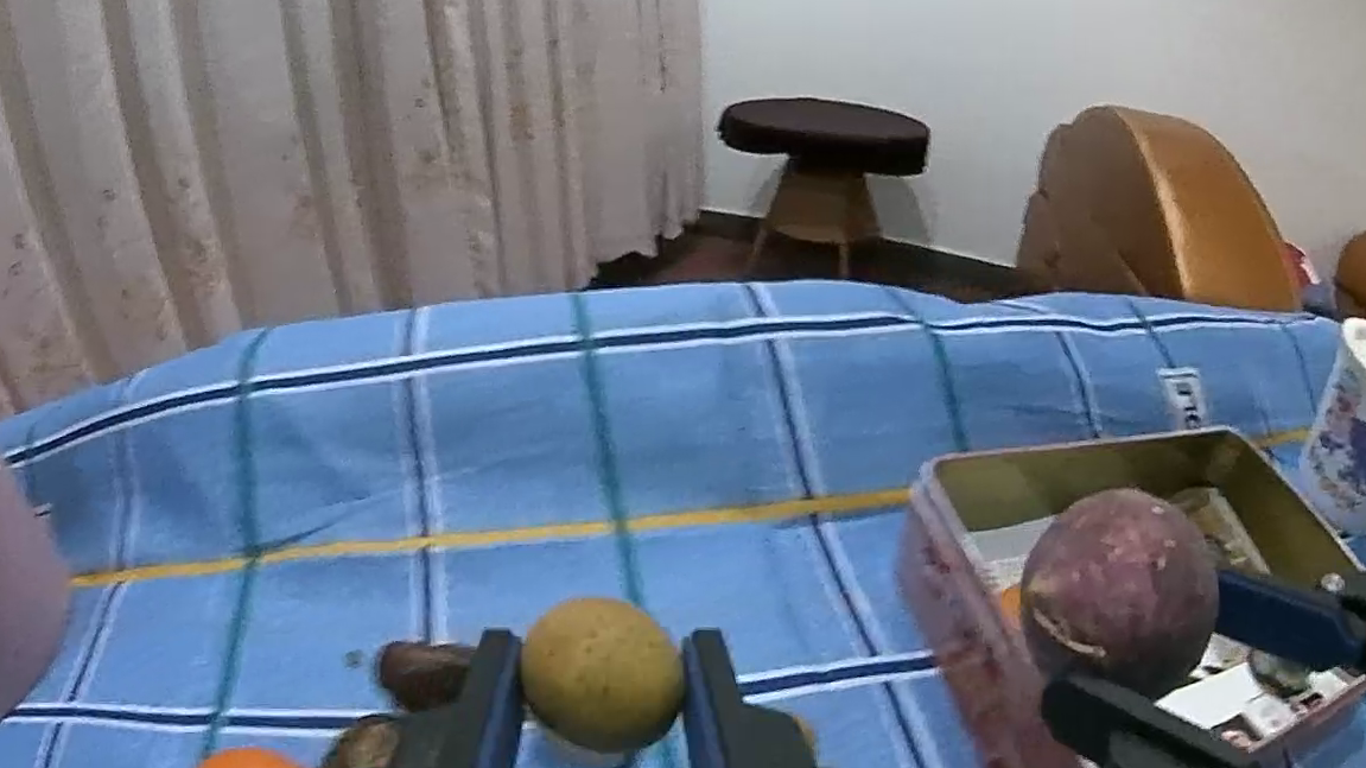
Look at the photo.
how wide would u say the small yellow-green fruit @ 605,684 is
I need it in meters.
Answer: 0.027 meters
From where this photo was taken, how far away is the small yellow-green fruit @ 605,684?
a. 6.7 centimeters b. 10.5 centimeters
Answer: b. 10.5 centimeters
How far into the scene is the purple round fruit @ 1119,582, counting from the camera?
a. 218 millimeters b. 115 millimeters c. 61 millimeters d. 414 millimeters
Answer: b. 115 millimeters
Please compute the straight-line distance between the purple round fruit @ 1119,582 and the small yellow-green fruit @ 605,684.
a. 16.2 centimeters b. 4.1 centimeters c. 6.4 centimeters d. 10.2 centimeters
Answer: d. 10.2 centimeters
